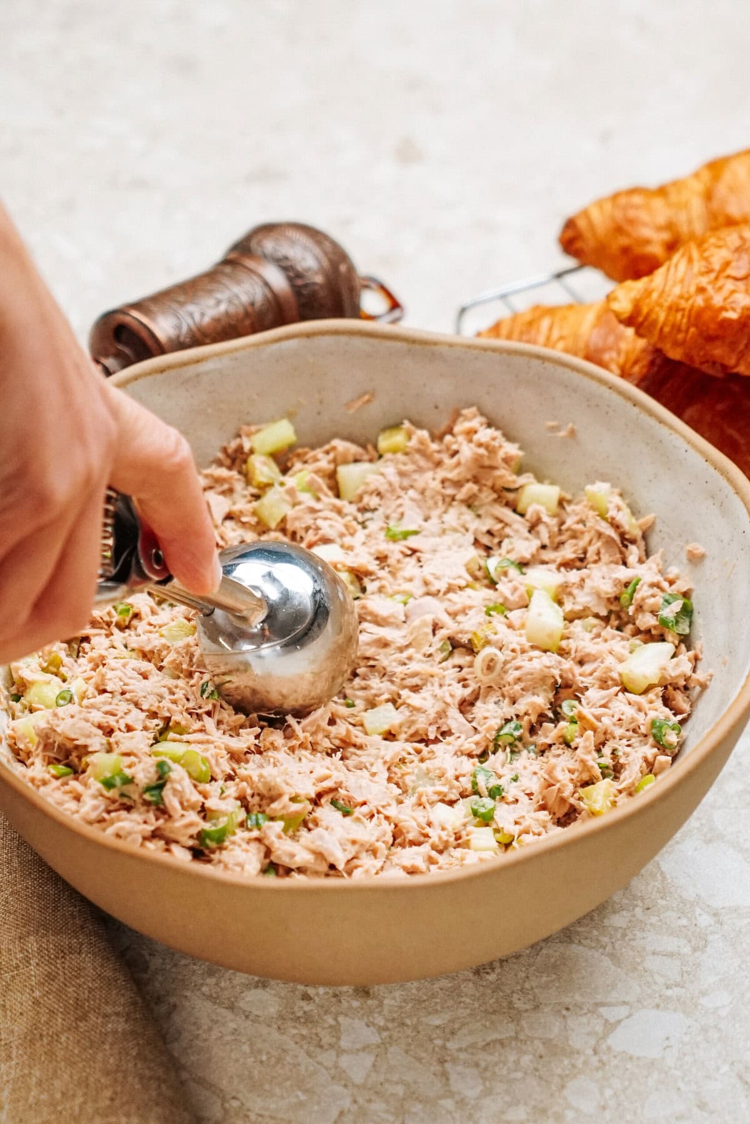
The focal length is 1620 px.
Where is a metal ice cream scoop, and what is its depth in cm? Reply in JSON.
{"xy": [246, 615], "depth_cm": 53.1}
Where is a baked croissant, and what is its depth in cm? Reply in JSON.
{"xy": [580, 336], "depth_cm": 67.2}
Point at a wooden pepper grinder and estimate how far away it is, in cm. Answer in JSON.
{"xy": [242, 297], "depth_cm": 64.7}
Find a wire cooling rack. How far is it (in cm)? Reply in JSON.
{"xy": [530, 295], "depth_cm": 79.1}
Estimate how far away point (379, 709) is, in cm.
54.8
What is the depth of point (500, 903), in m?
0.48
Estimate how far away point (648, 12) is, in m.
0.99
